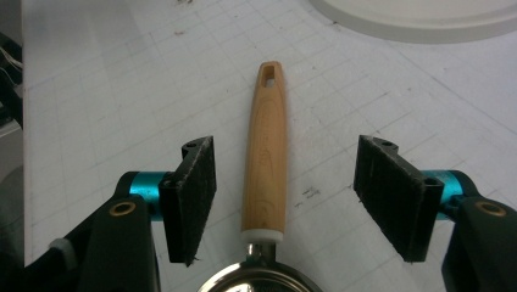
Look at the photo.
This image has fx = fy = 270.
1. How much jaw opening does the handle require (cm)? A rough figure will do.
about 2 cm
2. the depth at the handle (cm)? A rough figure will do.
about 14 cm
